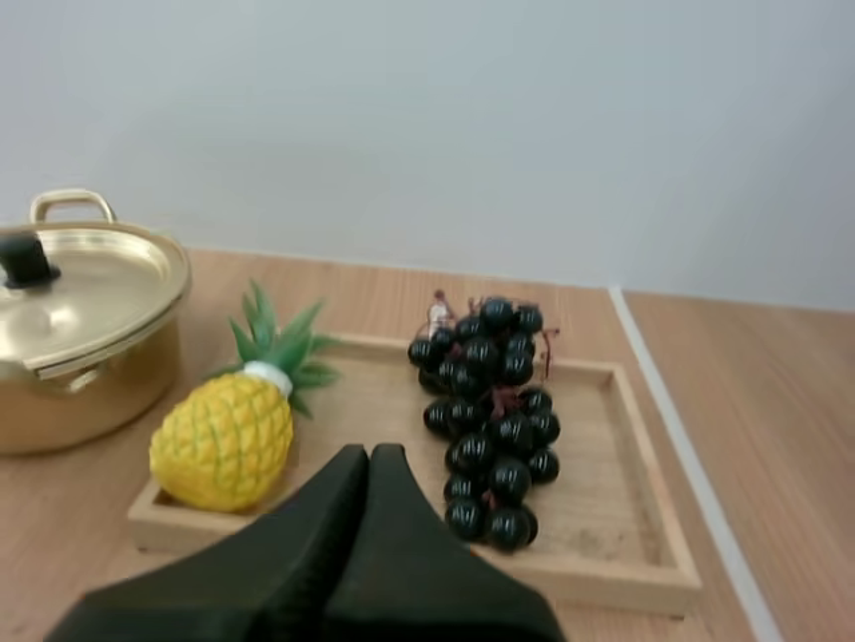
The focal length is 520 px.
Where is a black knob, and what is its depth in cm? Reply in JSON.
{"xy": [24, 264], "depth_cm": 28.2}
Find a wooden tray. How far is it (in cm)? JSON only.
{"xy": [609, 547], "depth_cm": 25.6}
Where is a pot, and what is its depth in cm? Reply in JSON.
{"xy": [94, 290], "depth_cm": 29.7}
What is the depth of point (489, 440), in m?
0.262
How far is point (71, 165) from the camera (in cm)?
46.7
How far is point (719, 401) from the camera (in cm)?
36.5
